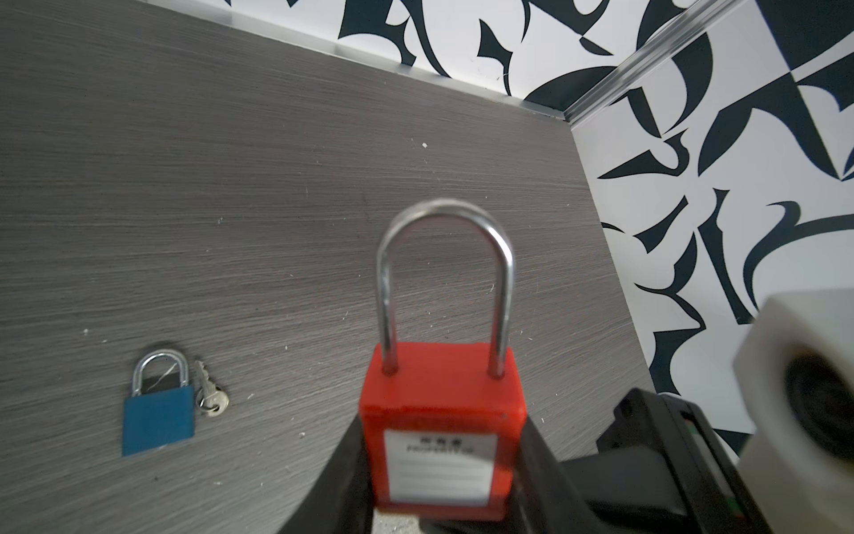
**In the camera view, does sliding the red padlock at 443,412 toward the shackle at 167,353 mean moving it right or left?
1. left
2. right**
1

**From the camera's view, which way should the shackle be slid if it is meant to get closer to the red padlock at 443,412 sideways: right or left?
1. left
2. right**
2

